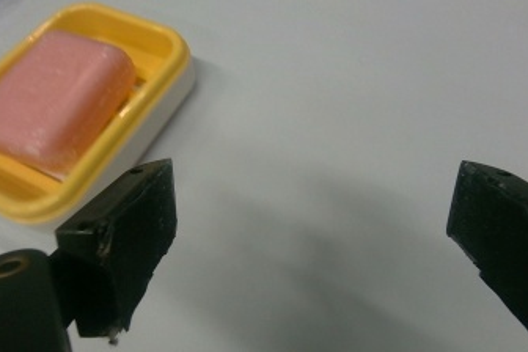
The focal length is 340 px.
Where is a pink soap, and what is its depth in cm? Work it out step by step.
Location: (38, 120)
Edge pixels: (8, 154), (100, 43)
Apparent size = sqrt((100 - 8)^2 + (154 - 43)^2) = 144 px
Actual size: about 7.4 cm
Distance = focal length * actual size / apparent size = 340 * 7.4 / 144 = 17.5 cm
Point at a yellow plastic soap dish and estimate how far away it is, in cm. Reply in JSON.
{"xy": [115, 151], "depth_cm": 16.7}
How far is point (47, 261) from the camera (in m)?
0.062
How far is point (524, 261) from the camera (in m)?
0.070
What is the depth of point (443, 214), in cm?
18.4
